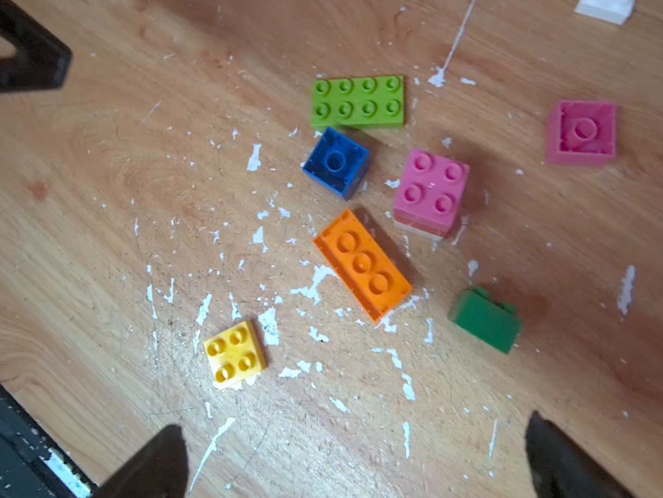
[request] To reach the yellow brick at (234,353), which way would the pink brick at (429,194) need to slide across the image, right or left?
[1] right
[2] left
[reply] [2] left
[request] Is the yellow brick at (234,353) skinnier than 24 mm?
[1] Yes
[2] No
[reply] [2] No
[request] I need the yellow brick at (234,353) at the green brick at (352,103). Do I move it left or right in the picture?
[1] right
[2] left
[reply] [1] right
